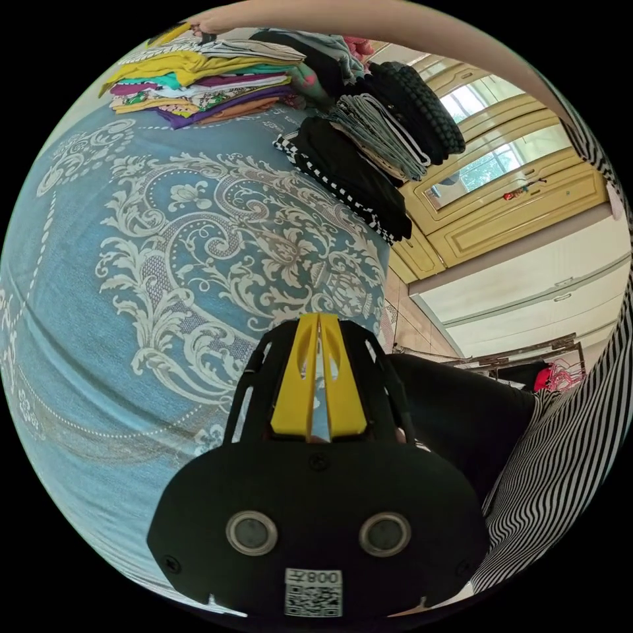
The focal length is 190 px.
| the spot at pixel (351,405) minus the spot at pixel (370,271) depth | -0.343 m |
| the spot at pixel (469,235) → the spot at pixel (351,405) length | 2.055 m |
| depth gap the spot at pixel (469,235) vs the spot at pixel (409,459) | 1.243 m |
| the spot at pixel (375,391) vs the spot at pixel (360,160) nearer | the spot at pixel (375,391) |
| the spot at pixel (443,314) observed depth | 2.191 m |
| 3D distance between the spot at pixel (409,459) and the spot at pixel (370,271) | 0.411 m |
